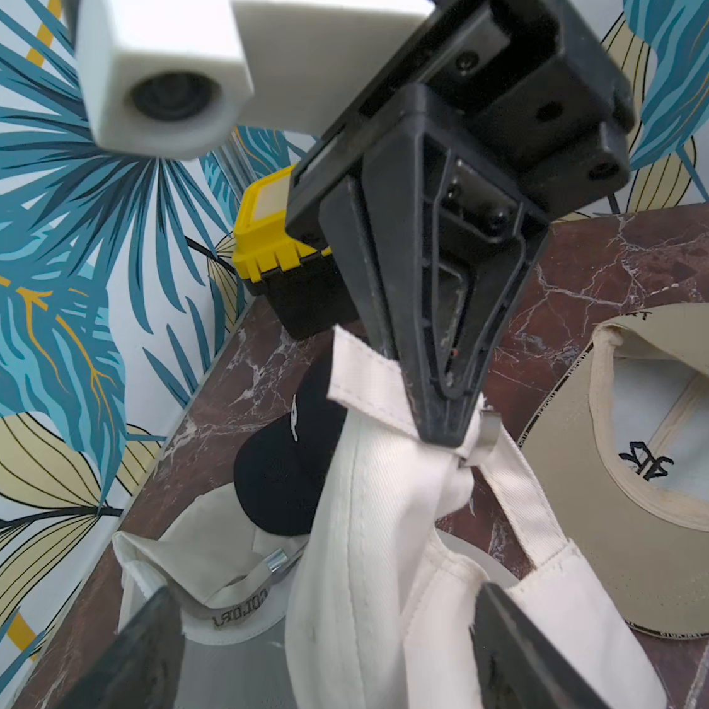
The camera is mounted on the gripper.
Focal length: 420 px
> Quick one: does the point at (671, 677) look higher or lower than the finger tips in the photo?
Lower.
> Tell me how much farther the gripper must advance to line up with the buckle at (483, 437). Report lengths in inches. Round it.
Approximately 2 inches.
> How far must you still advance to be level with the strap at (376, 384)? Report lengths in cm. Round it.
Approximately 3 centimetres.
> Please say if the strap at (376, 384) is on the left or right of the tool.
Right.
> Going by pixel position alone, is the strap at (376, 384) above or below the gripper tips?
Above.
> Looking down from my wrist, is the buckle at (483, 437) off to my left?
Nope.
